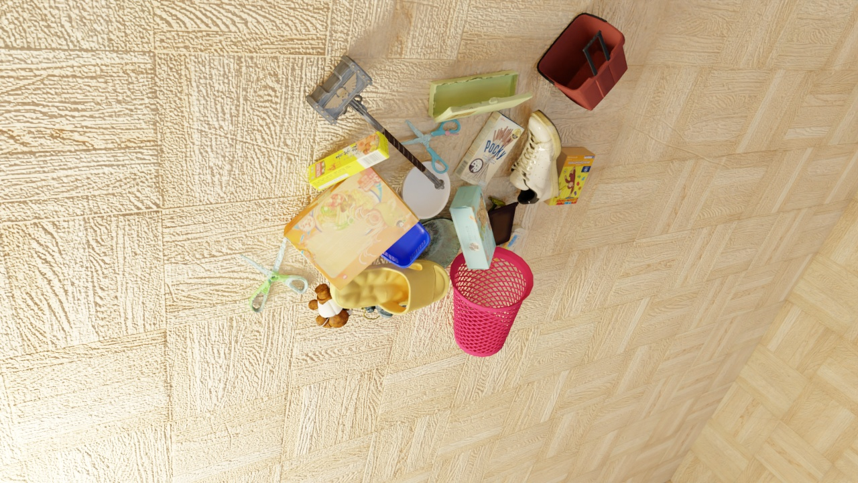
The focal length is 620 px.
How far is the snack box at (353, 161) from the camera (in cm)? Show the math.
Endpoints: (308, 181), (387, 142)
Real size ≈ 14.9 cm
Apparent size = sqrt((387 - 308)^2 + (181 - 142)^2) = 88 px
Depth = focal length * real size / apparent size = 620 * 14.9 / 88 = 105.0 cm
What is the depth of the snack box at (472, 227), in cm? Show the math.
Endpoints: (462, 186), (483, 269)
Real size ≈ 18.1 cm
Apparent size = sqrt((483 - 462)^2 + (269 - 186)^2) = 86 px
Depth = focal length * real size / apparent size = 620 * 18.1 / 86 = 130.5 cm
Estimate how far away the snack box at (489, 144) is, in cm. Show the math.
Endpoints: (509, 119), (467, 183)
Real size ≈ 15.4 cm
Apparent size = sqrt((509 - 467)^2 + (183 - 119)^2) = 77 px
Depth = focal length * real size / apparent size = 620 * 15.4 / 77 = 124.0 cm
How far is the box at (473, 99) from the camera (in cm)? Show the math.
Endpoints: (429, 115), (531, 94)
Real size ≈ 19.2 cm
Apparent size = sqrt((531 - 429)^2 + (115 - 94)^2) = 104 px
Depth = focal length * real size / apparent size = 620 * 19.2 / 104 = 114.5 cm
